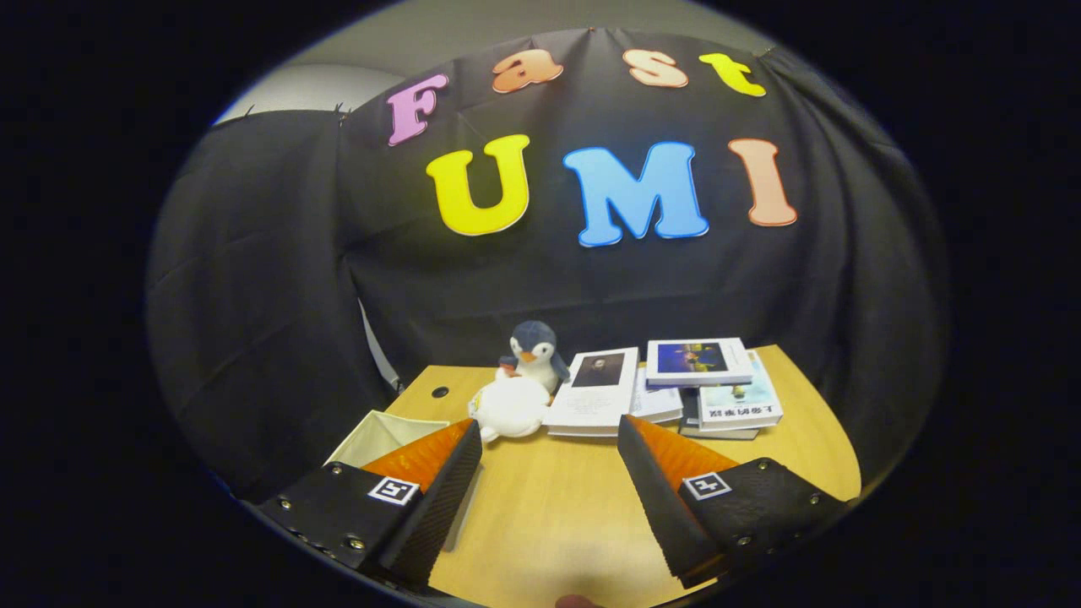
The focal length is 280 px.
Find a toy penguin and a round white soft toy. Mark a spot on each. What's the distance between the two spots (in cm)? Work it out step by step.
Toy penguin: pixel (538, 364), depth ≈ 61.4 cm
Round white soft toy: pixel (508, 404), depth ≈ 52.3 cm
Offset across the image ≈ 9.5 cm
Depth offset = 61.4 - 52.3 = 9.1 cm
Straight-line distance = sqrt(offset across the image^2 + depth offset^2) = sqrt(9.5^2 + 9.1^2) = 13.2 cm
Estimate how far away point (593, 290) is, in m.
0.757
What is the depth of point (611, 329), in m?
0.791
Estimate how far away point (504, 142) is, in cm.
62.9
